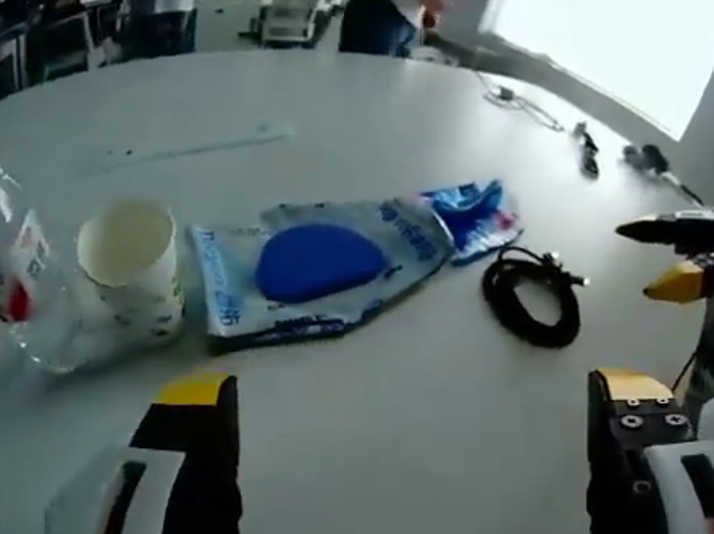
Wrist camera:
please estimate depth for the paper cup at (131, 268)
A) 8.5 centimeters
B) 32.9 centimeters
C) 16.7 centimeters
C
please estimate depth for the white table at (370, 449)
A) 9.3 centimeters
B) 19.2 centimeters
B
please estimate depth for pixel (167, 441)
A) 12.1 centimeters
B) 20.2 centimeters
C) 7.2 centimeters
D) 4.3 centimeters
C
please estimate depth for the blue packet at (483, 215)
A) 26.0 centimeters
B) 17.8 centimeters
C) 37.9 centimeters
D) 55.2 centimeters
C
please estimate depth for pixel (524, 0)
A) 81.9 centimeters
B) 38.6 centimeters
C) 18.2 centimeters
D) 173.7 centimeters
D
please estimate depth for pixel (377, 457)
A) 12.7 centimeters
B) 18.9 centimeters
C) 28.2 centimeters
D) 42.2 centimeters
B
